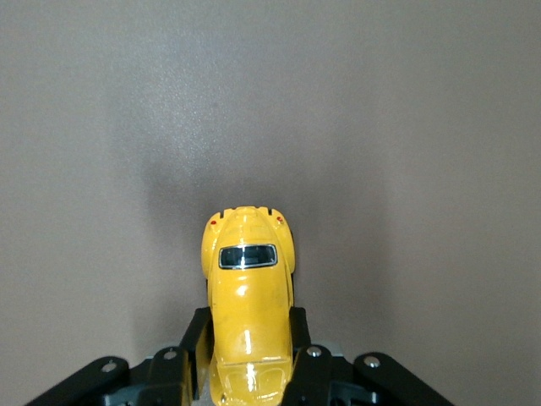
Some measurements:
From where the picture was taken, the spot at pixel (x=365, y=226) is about 7.4 inches away.
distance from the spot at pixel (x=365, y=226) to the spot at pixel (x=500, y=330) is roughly 4.4 inches
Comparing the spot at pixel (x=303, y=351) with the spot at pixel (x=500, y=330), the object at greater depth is the spot at pixel (x=500, y=330).
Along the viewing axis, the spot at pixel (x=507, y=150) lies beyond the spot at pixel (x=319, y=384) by 4.0 inches.
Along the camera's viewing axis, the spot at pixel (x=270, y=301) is 6.0 inches out.
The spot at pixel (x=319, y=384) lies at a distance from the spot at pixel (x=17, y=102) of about 7.6 inches.
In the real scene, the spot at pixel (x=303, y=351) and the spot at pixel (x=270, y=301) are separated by 1.5 inches, point to point.
